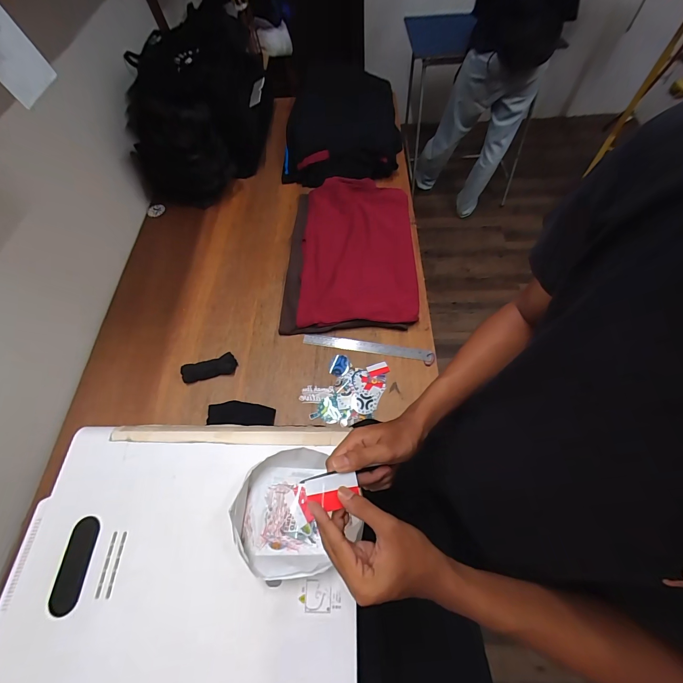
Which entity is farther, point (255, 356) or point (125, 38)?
point (125, 38)

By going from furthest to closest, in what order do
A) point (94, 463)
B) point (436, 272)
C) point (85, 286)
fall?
point (436, 272), point (85, 286), point (94, 463)

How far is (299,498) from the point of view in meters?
0.526

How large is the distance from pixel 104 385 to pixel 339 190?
2.847ft

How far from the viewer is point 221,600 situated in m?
0.483

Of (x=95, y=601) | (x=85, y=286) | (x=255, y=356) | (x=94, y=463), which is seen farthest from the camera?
(x=85, y=286)

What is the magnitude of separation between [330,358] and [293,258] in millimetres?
322

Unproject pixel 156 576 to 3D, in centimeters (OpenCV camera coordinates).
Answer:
(-27.5, 34.9, 50.2)

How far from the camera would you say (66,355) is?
0.935 meters

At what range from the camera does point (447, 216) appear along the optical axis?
2.147m

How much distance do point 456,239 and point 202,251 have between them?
1.588 m

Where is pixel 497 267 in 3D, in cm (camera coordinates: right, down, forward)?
(94.7, -45.7, 192.7)

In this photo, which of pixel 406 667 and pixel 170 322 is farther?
pixel 170 322

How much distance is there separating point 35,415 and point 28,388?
0.248 feet

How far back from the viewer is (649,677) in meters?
0.270

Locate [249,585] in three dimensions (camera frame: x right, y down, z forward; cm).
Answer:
(-13.3, 35.4, 48.8)

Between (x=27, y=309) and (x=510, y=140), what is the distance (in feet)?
7.303

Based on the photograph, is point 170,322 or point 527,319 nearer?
point 527,319

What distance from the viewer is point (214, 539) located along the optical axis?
514 millimetres

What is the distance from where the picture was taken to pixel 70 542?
20.60 inches

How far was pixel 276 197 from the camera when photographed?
1.133 m

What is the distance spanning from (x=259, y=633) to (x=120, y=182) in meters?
1.170

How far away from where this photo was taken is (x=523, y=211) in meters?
2.065
